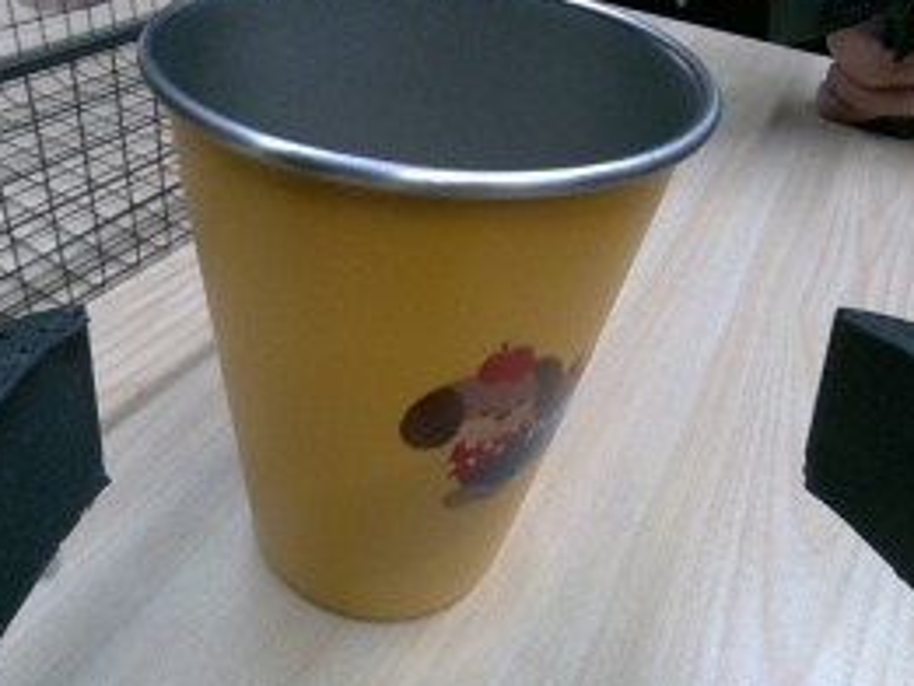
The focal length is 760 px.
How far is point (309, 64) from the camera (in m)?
0.147
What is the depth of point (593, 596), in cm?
16.7
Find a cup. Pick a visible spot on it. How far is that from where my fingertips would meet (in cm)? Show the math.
Where the fingertips would meet: pixel (450, 334), depth: about 11.4 cm
Cup: pixel (439, 120), depth: about 15.7 cm
Ahead = object depth - fingertip depth = 15.7 - 11.4 = 4.3 cm
Right of the fingertips: about 0.2 cm
Down from the fingertips: about -4.1 cm
Distance = sqrt(ahead^2 + right^2 + down^2) = sqrt(4.3^2 + 0.2^2 + (-4.1)^2) = 5.9 cm
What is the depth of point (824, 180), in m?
0.338
